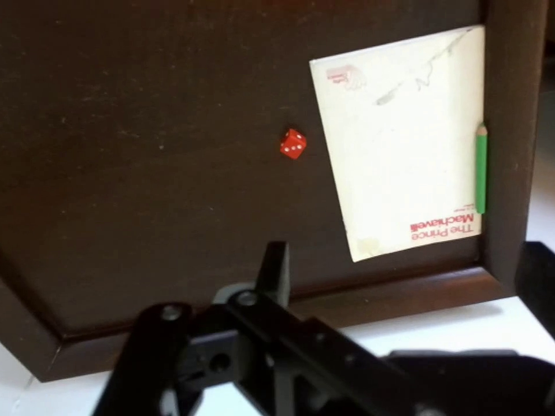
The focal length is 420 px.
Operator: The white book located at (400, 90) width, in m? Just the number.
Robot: 0.12
